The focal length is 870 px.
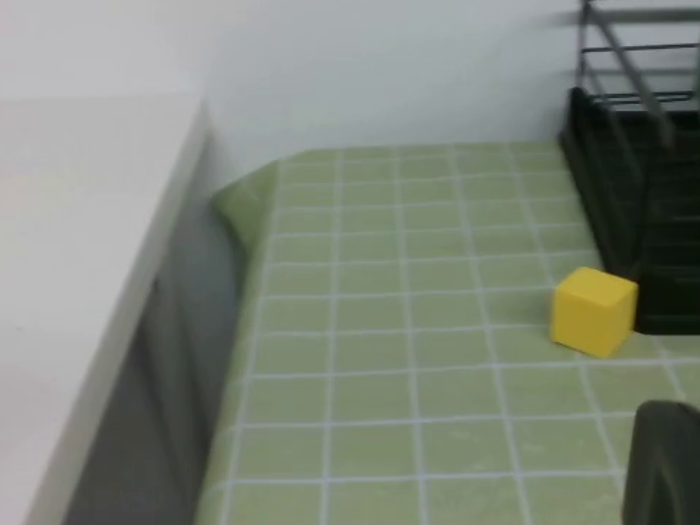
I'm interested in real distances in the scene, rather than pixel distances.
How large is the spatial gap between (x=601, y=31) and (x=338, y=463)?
0.386 m

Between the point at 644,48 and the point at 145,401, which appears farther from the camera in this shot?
the point at 145,401

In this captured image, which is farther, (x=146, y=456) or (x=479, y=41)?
(x=146, y=456)

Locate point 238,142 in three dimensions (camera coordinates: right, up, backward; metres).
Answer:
(-0.102, 0.111, -0.802)

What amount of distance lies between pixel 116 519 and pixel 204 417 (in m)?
0.209

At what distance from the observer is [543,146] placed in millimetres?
788

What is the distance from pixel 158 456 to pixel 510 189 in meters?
0.543

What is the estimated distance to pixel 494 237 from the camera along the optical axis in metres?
0.659

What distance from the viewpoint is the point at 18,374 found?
1.608 feet

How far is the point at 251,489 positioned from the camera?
1.500 ft

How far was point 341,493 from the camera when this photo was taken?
1.480ft

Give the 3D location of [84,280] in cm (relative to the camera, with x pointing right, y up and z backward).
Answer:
(-17.2, -1.2, -57.0)

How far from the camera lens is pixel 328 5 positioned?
72.6 centimetres

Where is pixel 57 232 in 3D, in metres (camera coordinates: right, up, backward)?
(-0.209, 0.021, -0.626)

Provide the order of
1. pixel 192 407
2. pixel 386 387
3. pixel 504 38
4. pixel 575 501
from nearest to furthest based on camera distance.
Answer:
pixel 575 501, pixel 386 387, pixel 504 38, pixel 192 407

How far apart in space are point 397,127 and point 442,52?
80 mm

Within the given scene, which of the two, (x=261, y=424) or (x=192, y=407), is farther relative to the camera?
(x=192, y=407)

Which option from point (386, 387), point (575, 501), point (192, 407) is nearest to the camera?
point (575, 501)

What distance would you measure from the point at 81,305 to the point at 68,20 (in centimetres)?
31.5

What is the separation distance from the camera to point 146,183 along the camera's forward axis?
680mm

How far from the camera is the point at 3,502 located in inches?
16.11

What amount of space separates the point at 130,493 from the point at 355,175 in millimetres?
533

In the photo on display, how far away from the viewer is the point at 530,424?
0.485 m
